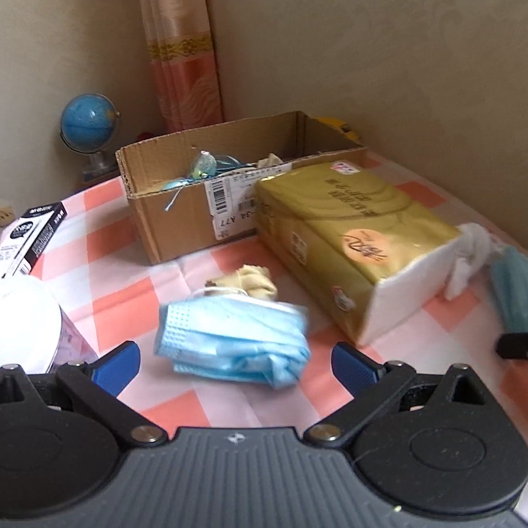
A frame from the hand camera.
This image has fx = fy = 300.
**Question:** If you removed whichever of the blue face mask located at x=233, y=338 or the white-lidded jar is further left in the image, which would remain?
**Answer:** the blue face mask

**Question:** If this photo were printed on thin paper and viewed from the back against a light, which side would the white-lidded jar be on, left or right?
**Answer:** right

